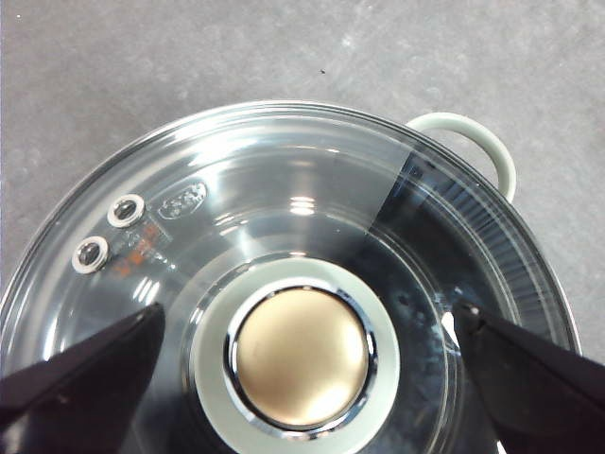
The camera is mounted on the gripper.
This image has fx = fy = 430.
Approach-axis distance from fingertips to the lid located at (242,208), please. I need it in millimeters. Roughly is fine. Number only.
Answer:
114
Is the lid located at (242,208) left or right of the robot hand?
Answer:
left
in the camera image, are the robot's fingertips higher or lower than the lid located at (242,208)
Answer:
lower
